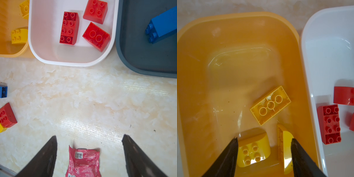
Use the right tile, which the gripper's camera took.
**Question:** The gripper needs to line up with the white bin seen at (339,38); what side-to-side move does that take, in cm? Digits only. Use signs: + is left.
**Answer:** -15.6

**Question:** How far must I translate sideways so my jaws align with the curved yellow brick seen at (253,150), in cm? Digits only. Count left as positive.
**Answer:** 1.6

**Question:** Identify whether the end effector should move up or down in the wrist image to point at the curved yellow brick seen at (253,150).
**Answer:** down

**Question:** Gripper-frame vertical error to the white bin seen at (339,38), in cm? Digits only. Use signs: + is up.
**Answer:** 7.9

**Question:** Report the distance the curved yellow brick seen at (253,150) lies ahead of the fingertips along the gripper's heading. In cm, please. Digits only.
**Answer:** 3.9

